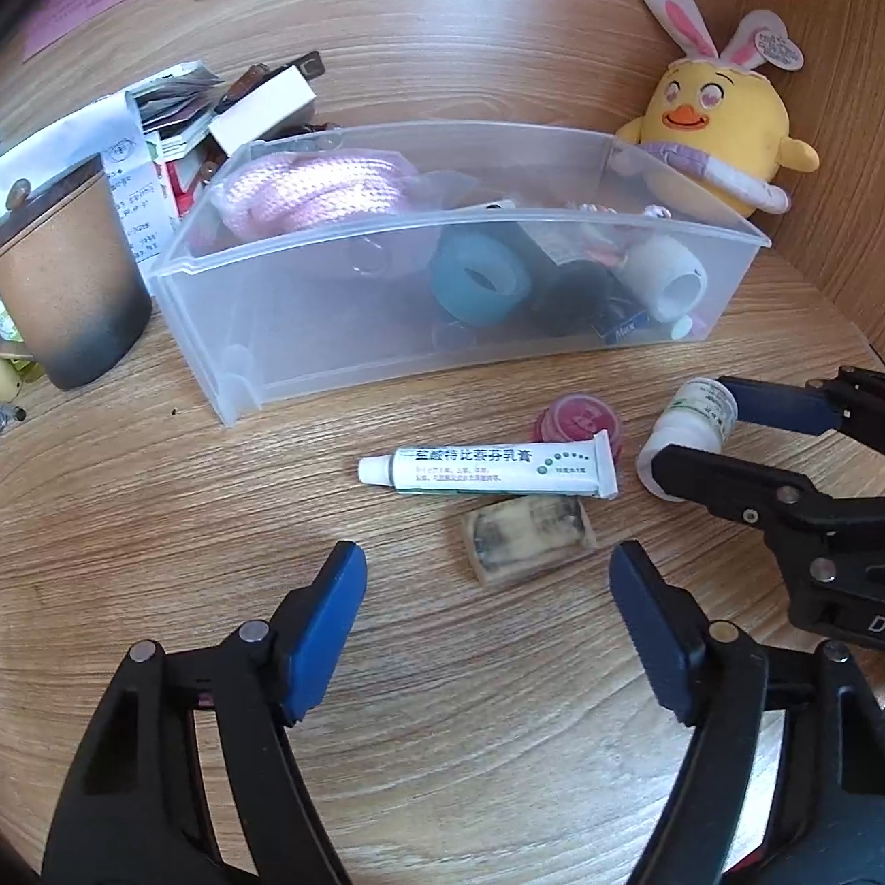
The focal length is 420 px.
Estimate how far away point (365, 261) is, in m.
0.118
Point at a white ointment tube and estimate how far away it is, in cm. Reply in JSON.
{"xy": [523, 468], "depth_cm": 13.0}
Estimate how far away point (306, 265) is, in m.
0.111
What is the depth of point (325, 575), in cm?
9.2
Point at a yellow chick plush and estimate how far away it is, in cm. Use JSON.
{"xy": [717, 121], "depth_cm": 23.2}
